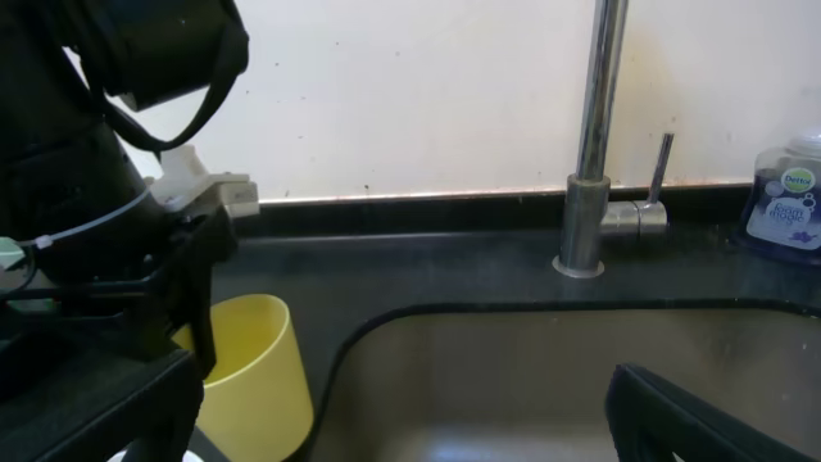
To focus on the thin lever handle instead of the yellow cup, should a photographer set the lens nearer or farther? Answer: Farther
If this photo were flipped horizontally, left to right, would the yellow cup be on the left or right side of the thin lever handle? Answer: Right
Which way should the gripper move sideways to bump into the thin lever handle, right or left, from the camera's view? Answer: Right
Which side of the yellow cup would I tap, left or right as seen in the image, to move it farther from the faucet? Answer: Right
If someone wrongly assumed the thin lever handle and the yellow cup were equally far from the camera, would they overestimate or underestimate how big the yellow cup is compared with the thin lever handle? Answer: Overestimate
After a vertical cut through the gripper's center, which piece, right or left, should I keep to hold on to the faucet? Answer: Right
